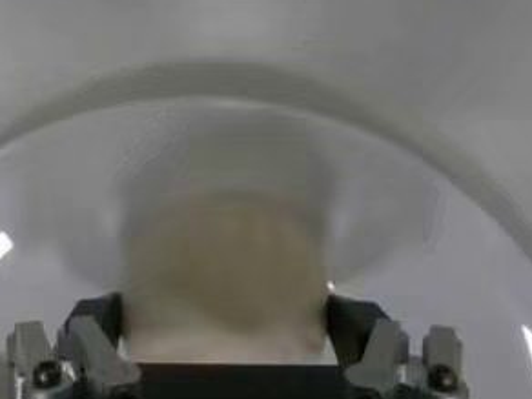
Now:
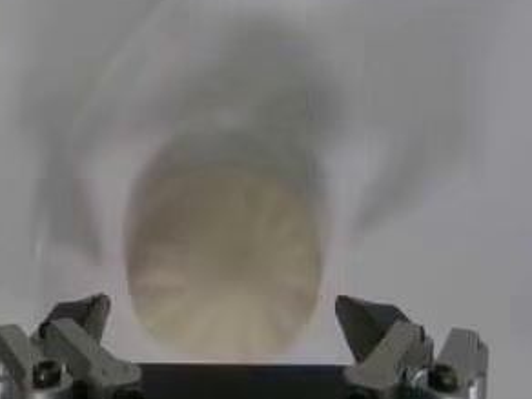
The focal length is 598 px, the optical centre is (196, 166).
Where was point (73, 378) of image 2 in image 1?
on the gripper
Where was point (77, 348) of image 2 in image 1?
on the gripper
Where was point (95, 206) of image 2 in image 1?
out of view
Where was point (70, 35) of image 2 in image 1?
out of view
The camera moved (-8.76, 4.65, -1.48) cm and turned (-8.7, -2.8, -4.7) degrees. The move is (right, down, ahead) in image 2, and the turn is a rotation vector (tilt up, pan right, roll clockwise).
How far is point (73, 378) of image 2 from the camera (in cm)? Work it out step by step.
Same point in image 1: it moves with the camera, so can't triangulate
Depth by eye ≈ 15.4 cm
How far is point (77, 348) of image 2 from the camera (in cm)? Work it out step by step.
Same point in image 1: it moves with the camera, so can't triangulate
Depth by eye ≈ 16.4 cm
